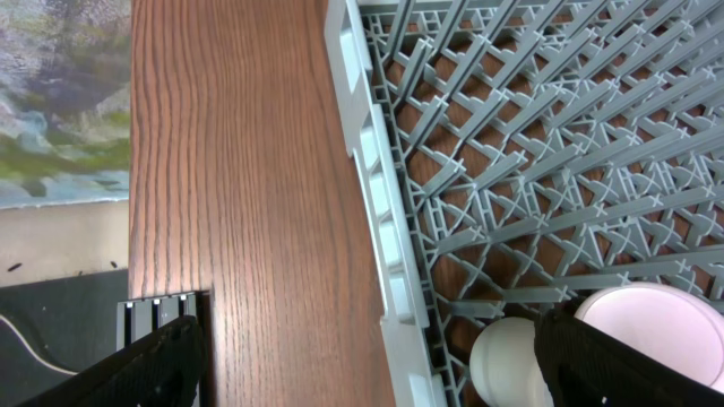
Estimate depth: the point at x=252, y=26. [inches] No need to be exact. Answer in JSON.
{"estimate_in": 15}

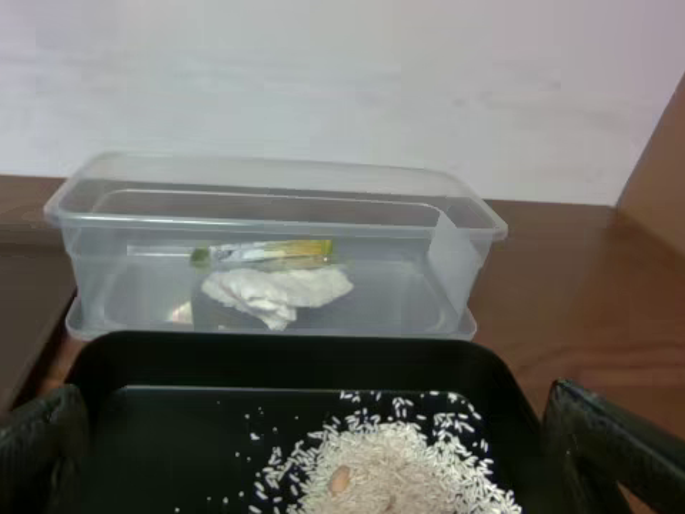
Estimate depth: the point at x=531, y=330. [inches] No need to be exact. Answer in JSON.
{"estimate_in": 17}

